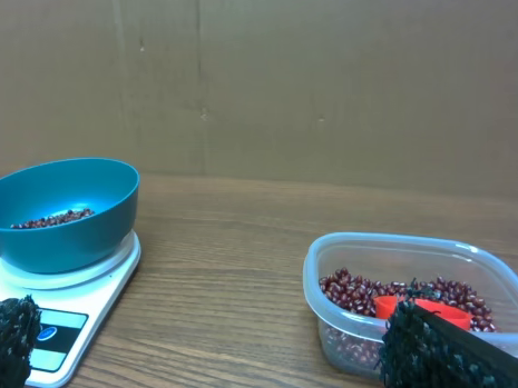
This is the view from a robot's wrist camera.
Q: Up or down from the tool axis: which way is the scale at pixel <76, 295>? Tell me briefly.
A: It's down in the gripper's frame.
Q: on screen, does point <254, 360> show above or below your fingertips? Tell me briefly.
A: Point <254, 360> appears below the fingertips in the 2D image.
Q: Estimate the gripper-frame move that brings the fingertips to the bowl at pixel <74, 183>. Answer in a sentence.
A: Move 17.9 cm to the left, 11.4 cm down and 33.9 cm forward.
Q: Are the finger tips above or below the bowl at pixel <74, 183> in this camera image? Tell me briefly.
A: The finger tips appear below the bowl at pixel <74, 183> in the camera image.
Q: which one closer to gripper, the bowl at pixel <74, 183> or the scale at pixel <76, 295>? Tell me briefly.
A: Closer one's the scale.
